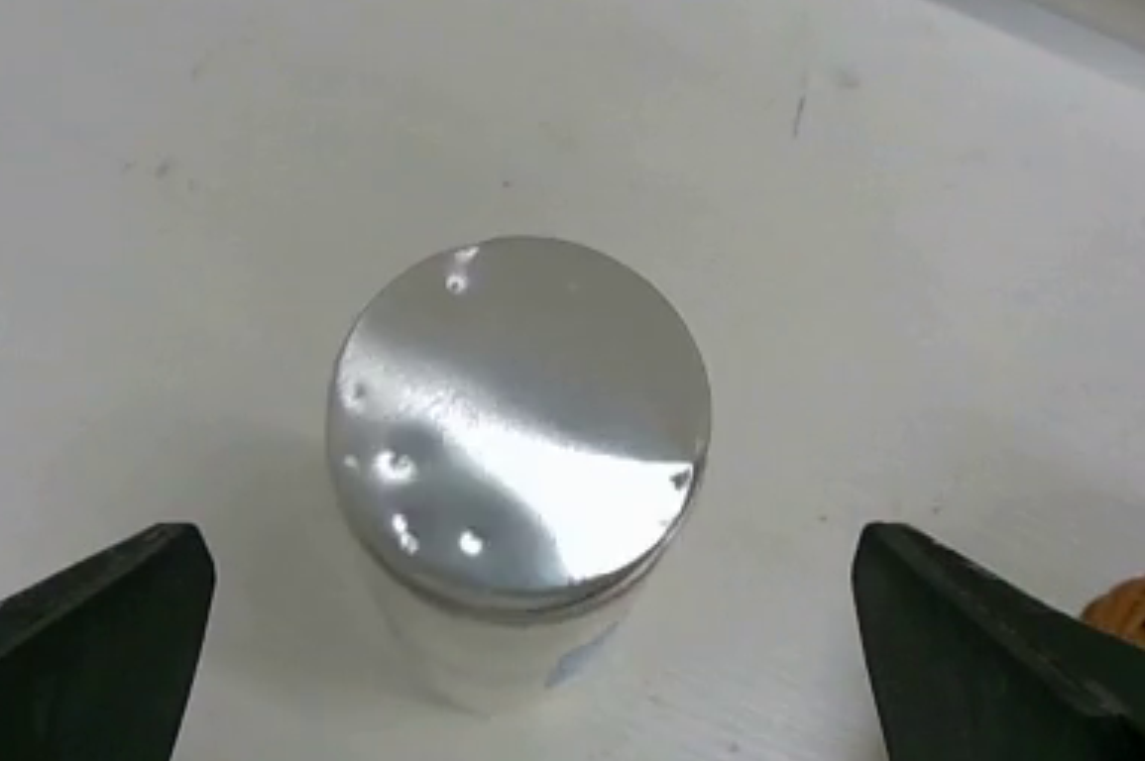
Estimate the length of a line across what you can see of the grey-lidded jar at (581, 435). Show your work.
Actual span ≈ 5.7 cm
Opposite edges: (351, 533), (707, 382)
Apparent span = √((707 − 351)² + (533 − 382)²) = 387 px
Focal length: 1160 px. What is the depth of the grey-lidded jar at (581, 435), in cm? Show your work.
Distance from the camera = focal length × actual span / apparent span = 1160 × 5.7 / 387 = 17.1 cm
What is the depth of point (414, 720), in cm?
29.8
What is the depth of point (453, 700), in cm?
29.9
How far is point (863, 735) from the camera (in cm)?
30.7
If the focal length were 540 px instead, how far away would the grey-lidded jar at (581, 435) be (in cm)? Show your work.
Distance from the camera = focal length × actual span / apparent span = 540 × 5.7 / 387 = 8.0 cm
